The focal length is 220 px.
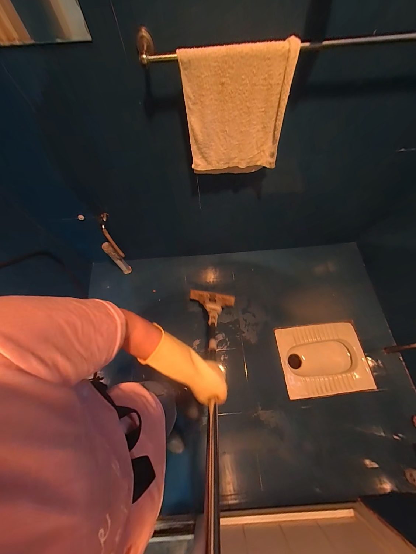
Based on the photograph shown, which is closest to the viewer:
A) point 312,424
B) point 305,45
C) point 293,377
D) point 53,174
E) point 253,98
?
point 305,45

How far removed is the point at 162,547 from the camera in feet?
3.325

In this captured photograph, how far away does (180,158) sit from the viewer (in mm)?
970

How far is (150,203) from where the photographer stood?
1.256 m

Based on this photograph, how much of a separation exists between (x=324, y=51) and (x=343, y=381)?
1.486 metres

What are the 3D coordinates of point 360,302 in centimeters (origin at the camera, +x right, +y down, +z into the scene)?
(100.6, 17.2, 144.0)

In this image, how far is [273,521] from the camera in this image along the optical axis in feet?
3.036

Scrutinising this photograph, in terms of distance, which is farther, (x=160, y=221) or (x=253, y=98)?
(x=160, y=221)

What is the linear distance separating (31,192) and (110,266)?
0.580 meters

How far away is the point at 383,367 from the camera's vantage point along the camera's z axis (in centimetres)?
129.4

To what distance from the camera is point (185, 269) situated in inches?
59.78

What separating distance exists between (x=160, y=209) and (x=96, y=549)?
131.1 centimetres

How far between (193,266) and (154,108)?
95.7cm

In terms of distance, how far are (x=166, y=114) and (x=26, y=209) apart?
94.8 centimetres

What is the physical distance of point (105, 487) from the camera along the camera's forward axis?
0.639 feet

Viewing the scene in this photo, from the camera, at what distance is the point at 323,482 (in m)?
1.274

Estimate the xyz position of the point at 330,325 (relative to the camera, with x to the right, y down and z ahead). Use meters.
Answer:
(0.760, 0.301, 1.354)

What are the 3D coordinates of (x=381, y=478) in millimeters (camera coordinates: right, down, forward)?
(886, 1029, 1115)

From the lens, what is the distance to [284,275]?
147.9 cm

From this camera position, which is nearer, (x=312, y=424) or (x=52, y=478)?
(x=52, y=478)

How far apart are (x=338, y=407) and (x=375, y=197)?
151.4cm

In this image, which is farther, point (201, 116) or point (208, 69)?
point (201, 116)

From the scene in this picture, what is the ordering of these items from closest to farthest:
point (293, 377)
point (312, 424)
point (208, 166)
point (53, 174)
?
point (208, 166)
point (53, 174)
point (293, 377)
point (312, 424)
